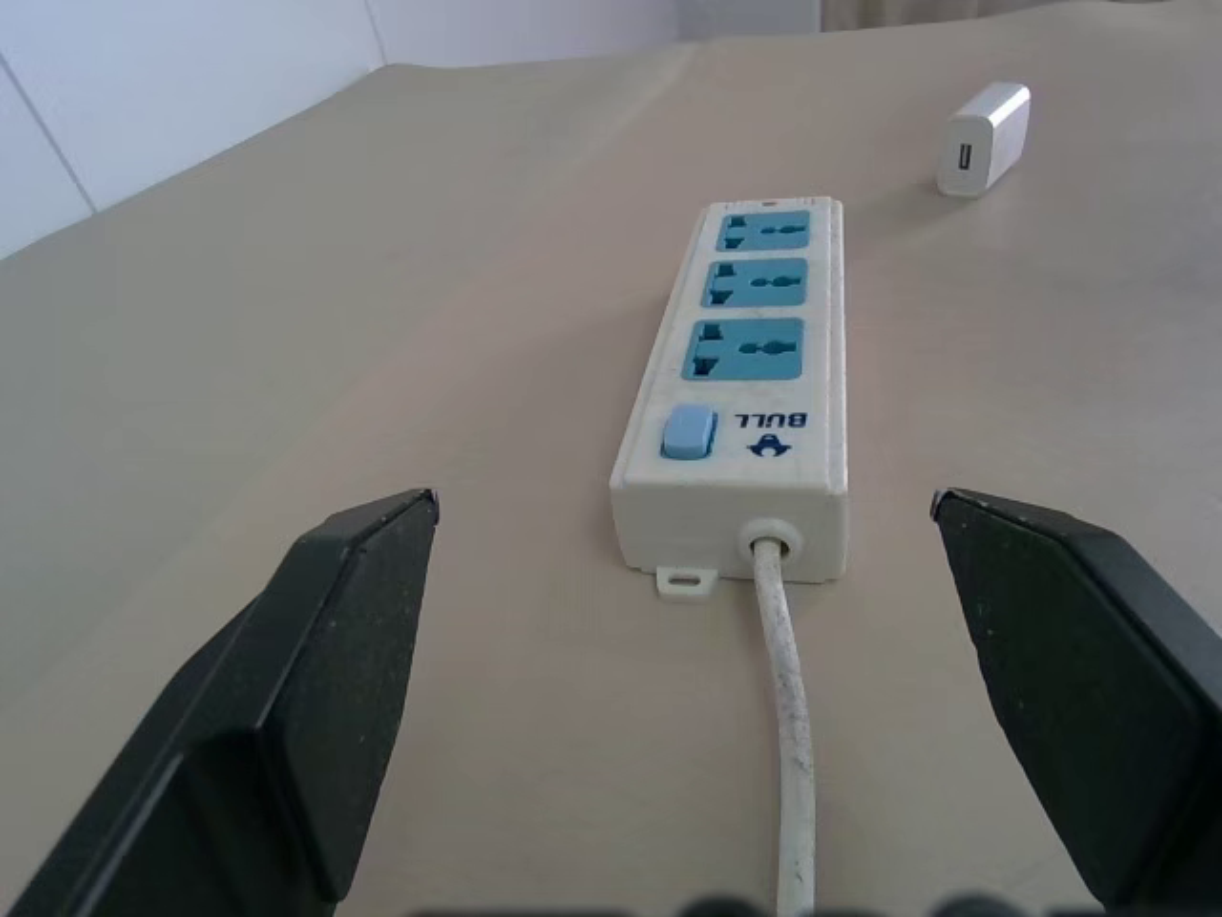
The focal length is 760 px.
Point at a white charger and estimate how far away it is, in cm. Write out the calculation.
Pixel: (986, 132)
Endpoints: (971, 195), (998, 83)
Apparent size = sqrt((998 - 971)^2 + (195 - 83)^2) = 115 px
True size: about 5.2 cm
Depth = focal length * true size / apparent size = 760 * 5.2 / 115 = 34.4 cm
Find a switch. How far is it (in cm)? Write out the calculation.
Pixel: (690, 430)
Endpoints: (665, 428), (713, 435)
Apparent size = sqrt((713 - 665)^2 + (435 - 428)^2) = 49 px
True size: about 1.1 cm
Depth = focal length * true size / apparent size = 760 * 1.1 / 49 = 17.1 cm
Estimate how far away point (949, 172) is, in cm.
34.5
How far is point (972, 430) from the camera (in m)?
0.231
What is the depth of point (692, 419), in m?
0.184
